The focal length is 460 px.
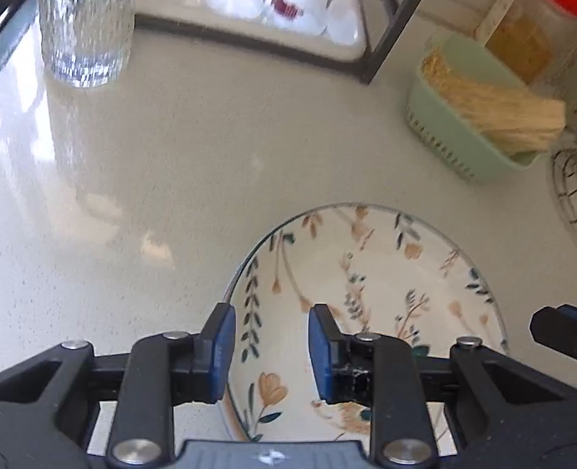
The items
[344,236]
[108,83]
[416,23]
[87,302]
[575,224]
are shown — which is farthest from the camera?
[416,23]

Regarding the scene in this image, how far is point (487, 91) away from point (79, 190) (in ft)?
1.134

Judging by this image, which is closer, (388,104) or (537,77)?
(388,104)

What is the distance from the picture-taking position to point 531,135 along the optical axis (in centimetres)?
36.5

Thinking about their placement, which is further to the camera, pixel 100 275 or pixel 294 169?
pixel 294 169

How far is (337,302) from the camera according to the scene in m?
0.286

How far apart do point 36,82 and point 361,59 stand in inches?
11.50

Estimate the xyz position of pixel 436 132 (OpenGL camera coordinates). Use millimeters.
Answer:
(129, 87, -385)

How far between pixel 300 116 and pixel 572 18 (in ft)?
1.086

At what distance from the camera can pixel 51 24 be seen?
272 mm

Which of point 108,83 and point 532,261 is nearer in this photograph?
point 108,83

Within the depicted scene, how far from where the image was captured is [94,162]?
0.987ft

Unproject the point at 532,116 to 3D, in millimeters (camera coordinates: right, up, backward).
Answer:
(218, 102, -364)

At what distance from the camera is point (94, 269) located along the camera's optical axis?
0.269m

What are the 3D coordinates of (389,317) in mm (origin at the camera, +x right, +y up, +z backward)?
(65, -54, -290)

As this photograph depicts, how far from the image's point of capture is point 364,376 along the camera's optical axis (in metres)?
0.106

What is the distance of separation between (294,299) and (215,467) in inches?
8.62

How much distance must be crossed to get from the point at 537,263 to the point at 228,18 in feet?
1.195

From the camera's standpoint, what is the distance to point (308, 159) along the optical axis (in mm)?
360

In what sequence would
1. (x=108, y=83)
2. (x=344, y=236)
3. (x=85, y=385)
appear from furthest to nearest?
(x=108, y=83) > (x=344, y=236) > (x=85, y=385)

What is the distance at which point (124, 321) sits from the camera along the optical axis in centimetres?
26.2

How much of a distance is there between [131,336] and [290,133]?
7.90 inches

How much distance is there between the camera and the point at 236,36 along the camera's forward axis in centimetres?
38.7
